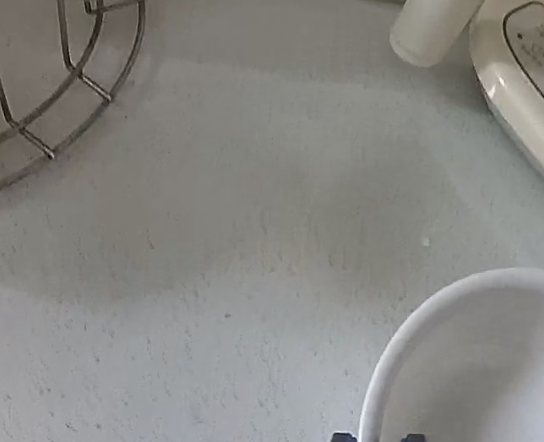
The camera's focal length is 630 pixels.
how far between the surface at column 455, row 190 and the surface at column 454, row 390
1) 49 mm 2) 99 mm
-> 2
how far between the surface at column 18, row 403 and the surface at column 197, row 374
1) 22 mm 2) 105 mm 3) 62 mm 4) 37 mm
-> 3
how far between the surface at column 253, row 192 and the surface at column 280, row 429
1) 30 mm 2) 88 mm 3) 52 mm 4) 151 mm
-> 2
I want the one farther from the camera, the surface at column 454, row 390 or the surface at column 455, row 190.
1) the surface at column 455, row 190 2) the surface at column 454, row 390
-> 1
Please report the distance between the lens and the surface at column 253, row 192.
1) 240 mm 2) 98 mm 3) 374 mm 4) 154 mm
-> 1
